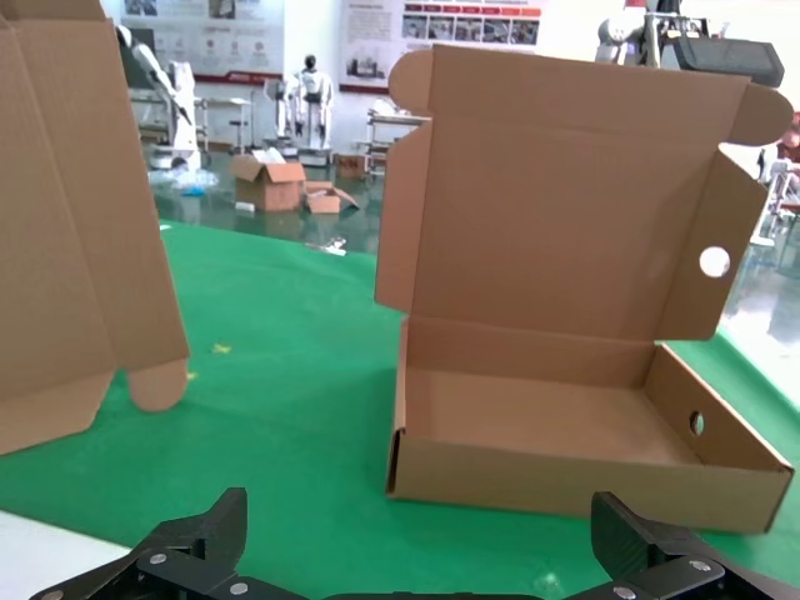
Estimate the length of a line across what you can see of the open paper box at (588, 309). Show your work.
True size ≈ 30.5 cm
Edge pixels: (575, 516), (605, 65)
Size in pixels = √((605 − 575)² + (516 − 65)²) = 452 px
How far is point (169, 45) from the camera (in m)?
4.909
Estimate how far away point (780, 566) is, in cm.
28.4
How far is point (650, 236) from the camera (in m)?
0.392
